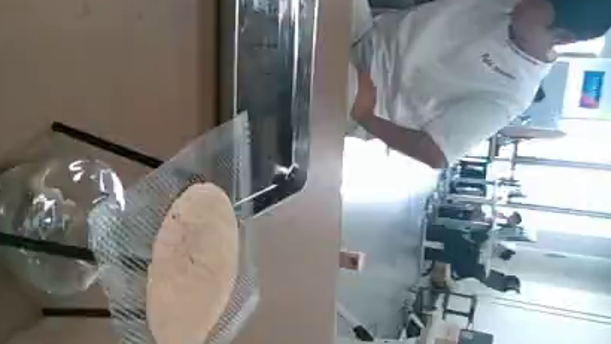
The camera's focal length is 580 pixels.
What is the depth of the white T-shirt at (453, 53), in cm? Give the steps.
Actual span ≈ 41.7 cm
Edge pixels: (410, 11), (515, 115)
Apparent span = √((515 − 410)² + (115 − 11)²) = 148 px
Depth = focal length × actual span / apparent span = 580 × 41.7 / 148 = 163.4 cm
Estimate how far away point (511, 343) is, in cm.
540.1
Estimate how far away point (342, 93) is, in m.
0.872
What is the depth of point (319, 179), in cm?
82.6
